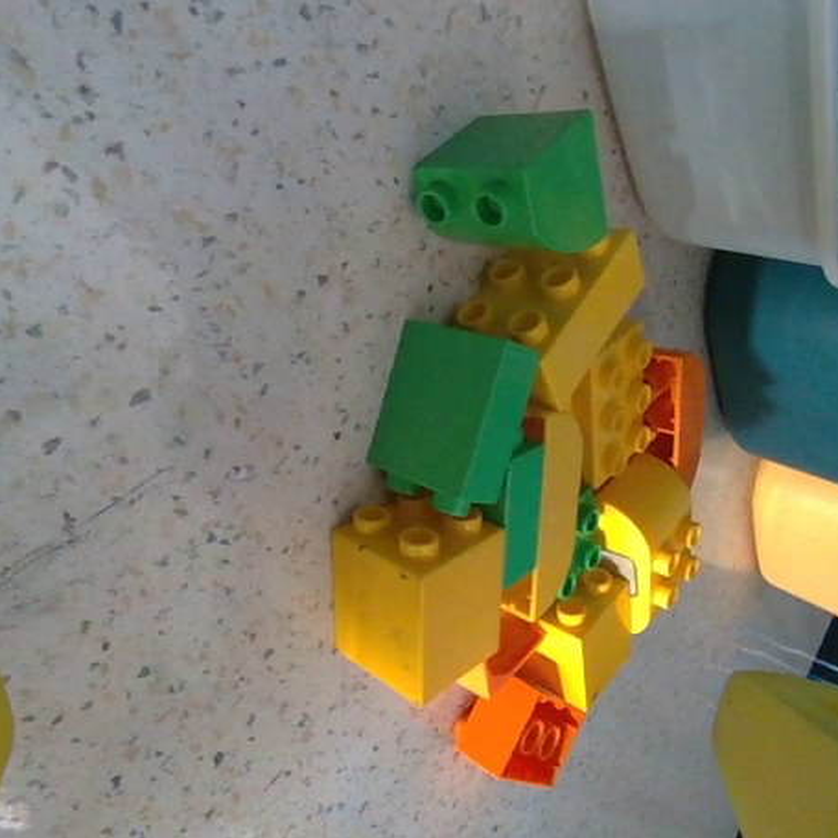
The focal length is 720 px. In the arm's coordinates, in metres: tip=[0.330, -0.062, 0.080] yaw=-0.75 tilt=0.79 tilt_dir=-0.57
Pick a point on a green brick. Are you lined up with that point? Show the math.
Green brick: pixel (516, 511)
Going straight down, the gripper lands at: (110, 530)
Error right in the picture ≈ 0.092 m
Error up in the picture ≈ -0.015 m, after correcting for the viewing angle (in raw pixels, the point is above the landing spot)
Picture right, in the arm's axes = (cos(yaw), sin(yaw)) = (cos(-0.75), sin(-0.75)) = (0.732, -0.682)
Picture up, in the arm's axes = (-sin(yaw), cos(yaw)) = (0.682, 0.732)
Move = error right * picture right + error up * picture up = 0.092 * (0.732, -0.682) + (-0.015) * (0.682, 0.732) = (0.057, -0.074) m
Goal = tip + move = (0.330, -0.062) + (0.057, -0.074) = (0.387, -0.136) m
Length of the move = sqrt(0.057^2 + (-0.074)^2) = 0.093 m
Lined up (within 0.02 m)? 0.093 >= 0.02, so no
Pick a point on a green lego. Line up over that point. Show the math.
Green lego: pixel (516, 183)
Going straight down, the gripper lands at: (110, 530)
Error right in the picture ≈ 0.083 m
Error up in the picture ≈ 0.064 m
Picture right, in the arm's axes = (cos(yaw), sin(yaw)) = (cos(-0.75), sin(-0.75)) = (0.732, -0.682)
Picture up, in the arm's axes = (-sin(yaw), cos(yaw)) = (0.682, 0.732)
Move = error right * picture right + error up * picture up = 0.083 * (0.732, -0.682) + 0.064 * (0.682, 0.732) = (0.104, -0.010) m
Goal = tip + move = (0.330, -0.062) + (0.104, -0.010) = (0.434, -0.072) m
Length of the move = sqrt(0.104^2 + (-0.010)^2) = 0.104 m
Lined up already (within 0.02 m)? 0.104 >= 0.02, so no
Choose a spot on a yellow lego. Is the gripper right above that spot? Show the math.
Yellow lego: pixel (544, 299)
Going straight down, the gripper lands at: (110, 530)
Error right in the picture ≈ 0.109 m
Error up in the picture ≈ 0.035 m
Picture right, in the arm's axes = (cos(yaw), sin(yaw)) = (cos(-0.75), sin(-0.75)) = (0.732, -0.682)
Picture up, in the arm's axes = (-sin(yaw), cos(yaw)) = (0.682, 0.732)
Move = error right * picture right + error up * picture up = 0.109 * (0.732, -0.682) + 0.035 * (0.682, 0.732) = (0.104, -0.049) m
Goal = tip + move = (0.330, -0.062) + (0.104, -0.049) = (0.434, -0.111) m
Length of the move = sqrt(0.104^2 + (-0.049)^2) = 0.115 m
Lined up (within 0.02 m)? 0.115 >= 0.02, so no
